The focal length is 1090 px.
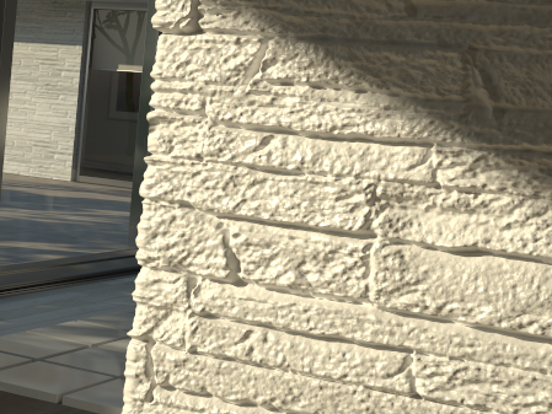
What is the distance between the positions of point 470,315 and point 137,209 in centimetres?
678

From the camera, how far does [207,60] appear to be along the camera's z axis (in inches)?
43.8

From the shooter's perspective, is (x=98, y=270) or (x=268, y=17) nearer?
(x=268, y=17)

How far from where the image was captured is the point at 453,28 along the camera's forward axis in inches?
39.6

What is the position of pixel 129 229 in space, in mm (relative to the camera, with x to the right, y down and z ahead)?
(-1023, 152, 7629)

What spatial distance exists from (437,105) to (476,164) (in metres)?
0.07

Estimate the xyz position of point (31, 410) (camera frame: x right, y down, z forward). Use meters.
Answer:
(-0.70, 0.58, 3.16)

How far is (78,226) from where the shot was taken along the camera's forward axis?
7063mm

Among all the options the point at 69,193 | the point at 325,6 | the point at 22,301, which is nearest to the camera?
the point at 325,6

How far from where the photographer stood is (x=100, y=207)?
726cm

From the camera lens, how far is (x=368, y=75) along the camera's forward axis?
104 centimetres

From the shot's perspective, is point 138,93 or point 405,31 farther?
point 138,93

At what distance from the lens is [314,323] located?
1.07 meters

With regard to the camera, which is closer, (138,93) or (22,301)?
(22,301)

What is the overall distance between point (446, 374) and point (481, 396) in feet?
0.12

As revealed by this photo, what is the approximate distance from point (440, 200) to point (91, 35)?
20.2 feet

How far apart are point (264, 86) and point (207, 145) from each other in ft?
0.28

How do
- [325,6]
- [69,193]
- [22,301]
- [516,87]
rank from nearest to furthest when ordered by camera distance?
[516,87]
[325,6]
[22,301]
[69,193]

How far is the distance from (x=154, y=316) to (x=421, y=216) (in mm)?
309

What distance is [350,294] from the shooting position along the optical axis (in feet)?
3.46

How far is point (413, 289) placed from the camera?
3.37 ft

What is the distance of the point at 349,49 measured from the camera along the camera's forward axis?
41.1 inches

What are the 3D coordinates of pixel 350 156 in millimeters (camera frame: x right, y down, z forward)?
(72, -49, 1050)
